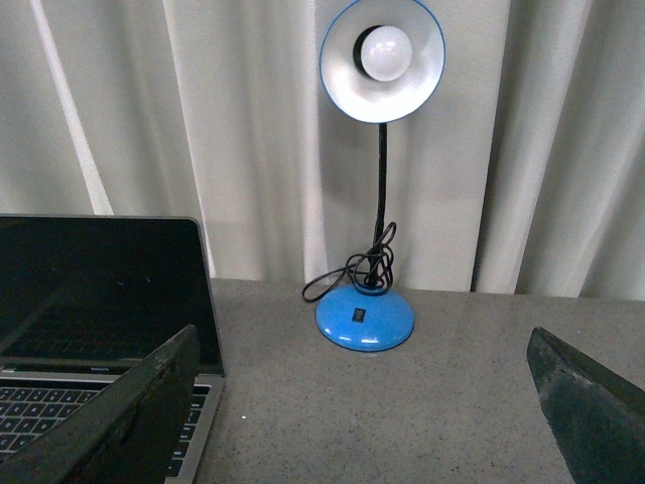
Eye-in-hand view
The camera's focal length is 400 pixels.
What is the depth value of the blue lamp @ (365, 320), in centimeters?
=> 53.5
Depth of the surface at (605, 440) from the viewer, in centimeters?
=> 7.5
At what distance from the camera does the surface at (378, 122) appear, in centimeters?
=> 39.8
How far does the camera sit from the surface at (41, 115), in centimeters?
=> 57.9
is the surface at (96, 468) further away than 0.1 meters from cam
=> Nope.
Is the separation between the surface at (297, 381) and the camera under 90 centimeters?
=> Yep.
